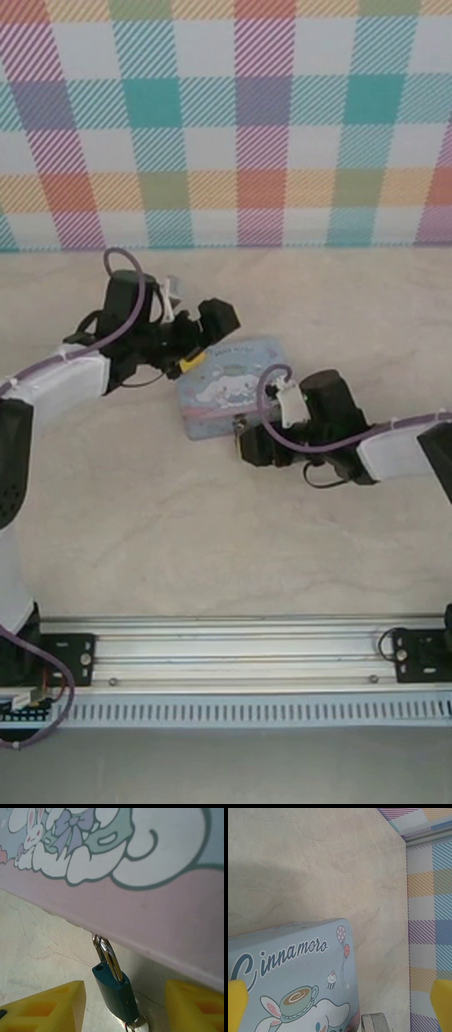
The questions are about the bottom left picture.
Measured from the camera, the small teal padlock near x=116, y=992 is 3.4in away.
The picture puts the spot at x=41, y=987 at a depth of 6.6in.
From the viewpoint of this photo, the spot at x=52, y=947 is 6.8in away.
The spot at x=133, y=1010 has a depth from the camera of 3.7in.
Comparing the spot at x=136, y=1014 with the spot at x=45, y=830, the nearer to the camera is the spot at x=45, y=830.
